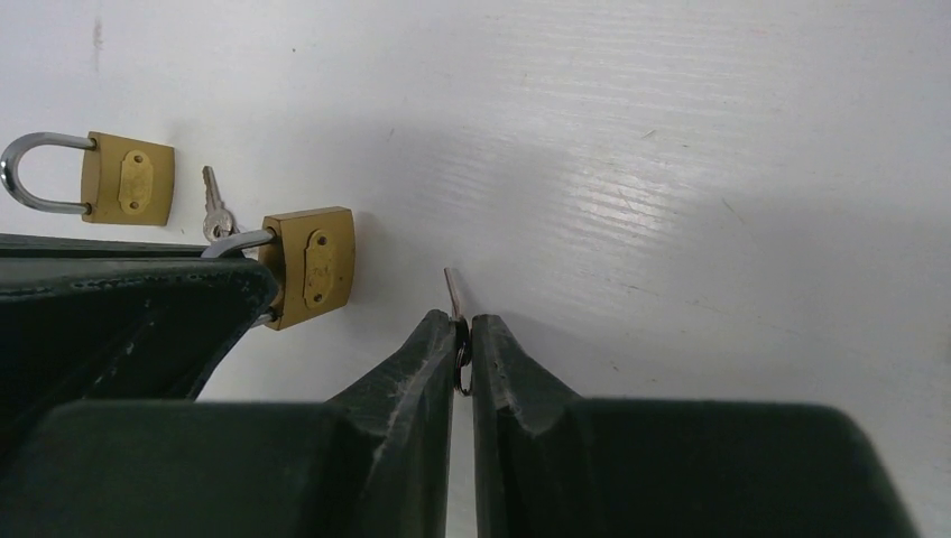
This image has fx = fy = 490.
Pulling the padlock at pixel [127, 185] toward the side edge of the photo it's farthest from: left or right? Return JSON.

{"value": "right"}

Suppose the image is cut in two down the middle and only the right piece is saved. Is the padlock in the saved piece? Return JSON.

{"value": "no"}

